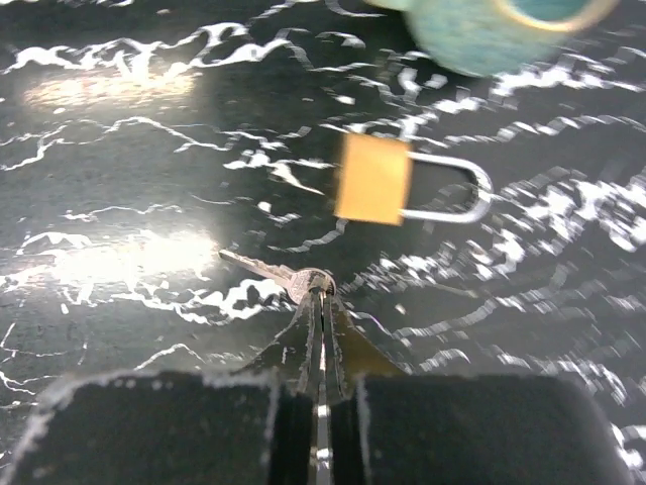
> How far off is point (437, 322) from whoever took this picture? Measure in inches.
About 12.1 in.
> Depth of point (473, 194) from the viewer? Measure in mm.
298 mm or so.
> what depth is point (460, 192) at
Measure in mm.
Around 296 mm.
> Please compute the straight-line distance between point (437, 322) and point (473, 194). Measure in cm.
I'd say 10.2 cm.
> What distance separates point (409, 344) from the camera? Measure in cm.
Looks like 30.5 cm.
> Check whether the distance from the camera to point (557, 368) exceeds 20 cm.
Yes
